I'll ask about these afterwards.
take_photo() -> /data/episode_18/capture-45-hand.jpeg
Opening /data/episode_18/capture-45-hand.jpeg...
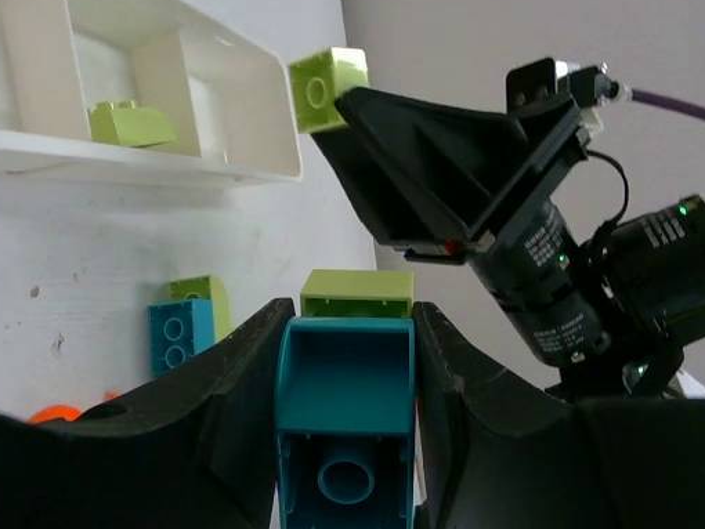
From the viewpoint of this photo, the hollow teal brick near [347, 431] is 11.2 cm away.
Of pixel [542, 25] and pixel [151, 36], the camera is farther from pixel [542, 25].
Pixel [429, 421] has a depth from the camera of 10.9 cm.
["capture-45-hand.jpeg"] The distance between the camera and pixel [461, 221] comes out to 23.6 cm.
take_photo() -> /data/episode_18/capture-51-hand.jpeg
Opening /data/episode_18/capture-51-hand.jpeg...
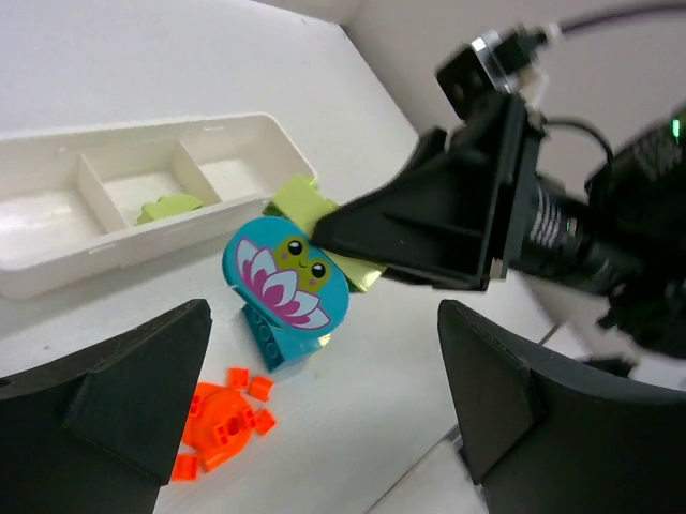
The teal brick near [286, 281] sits 18.8 cm from the camera.
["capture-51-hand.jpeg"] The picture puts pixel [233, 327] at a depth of 35.8 cm.
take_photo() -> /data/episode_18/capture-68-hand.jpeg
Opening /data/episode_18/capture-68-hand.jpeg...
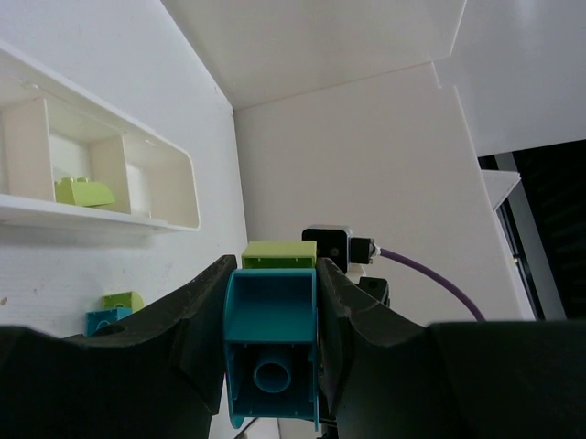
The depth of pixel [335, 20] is 69.7 cm.
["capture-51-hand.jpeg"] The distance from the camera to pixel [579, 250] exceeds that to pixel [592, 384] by 16.6 cm.
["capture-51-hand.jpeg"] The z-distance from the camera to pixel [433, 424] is 42.7 cm.
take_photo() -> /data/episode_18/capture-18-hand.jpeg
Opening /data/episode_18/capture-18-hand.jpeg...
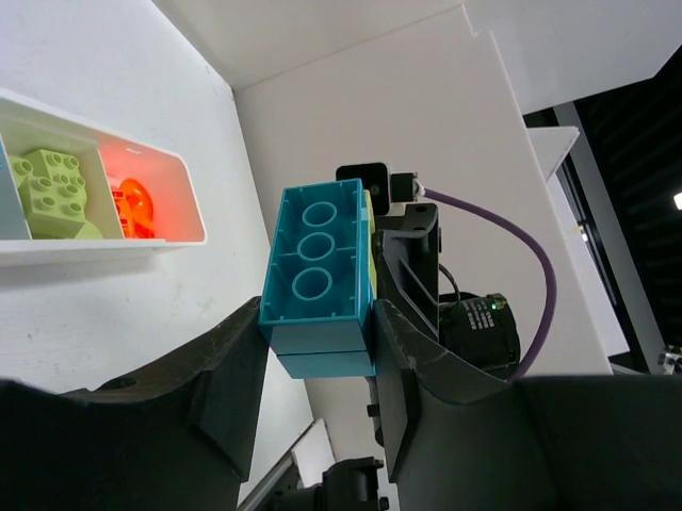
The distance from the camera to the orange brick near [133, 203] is 39.3 cm.
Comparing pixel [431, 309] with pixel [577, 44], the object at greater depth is pixel [577, 44].
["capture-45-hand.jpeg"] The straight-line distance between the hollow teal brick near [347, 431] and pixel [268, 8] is 53.8 cm.
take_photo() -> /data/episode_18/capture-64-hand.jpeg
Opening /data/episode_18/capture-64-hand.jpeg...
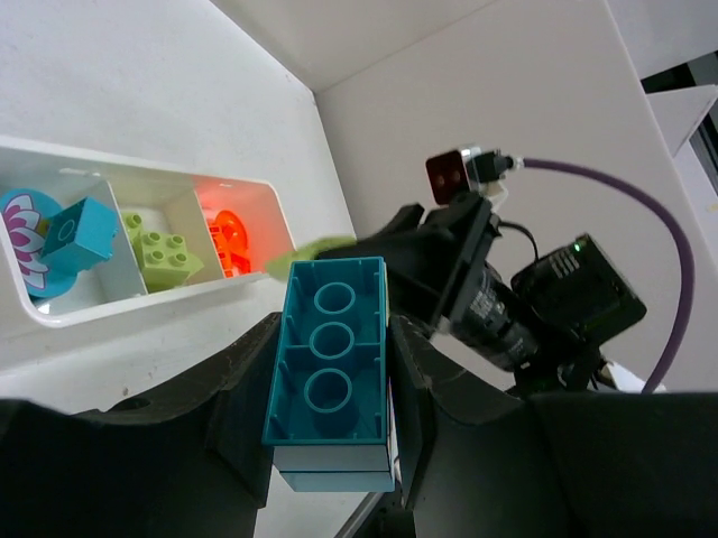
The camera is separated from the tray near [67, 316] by 21.3 cm.
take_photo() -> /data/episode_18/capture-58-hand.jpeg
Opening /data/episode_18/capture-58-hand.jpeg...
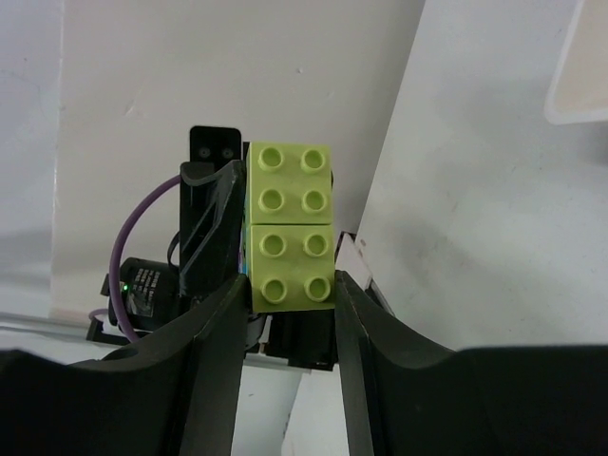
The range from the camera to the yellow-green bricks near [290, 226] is 14.1 cm.
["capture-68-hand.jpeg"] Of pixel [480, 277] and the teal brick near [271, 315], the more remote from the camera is pixel [480, 277].
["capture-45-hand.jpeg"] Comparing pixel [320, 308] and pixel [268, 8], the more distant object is pixel [268, 8].
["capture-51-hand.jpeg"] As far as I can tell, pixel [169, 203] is 33.9 cm from the camera.
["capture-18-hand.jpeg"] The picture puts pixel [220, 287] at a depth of 56.4 cm.
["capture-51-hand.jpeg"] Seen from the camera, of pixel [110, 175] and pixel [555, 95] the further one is pixel [555, 95].
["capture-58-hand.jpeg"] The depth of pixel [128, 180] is 66.3 cm.
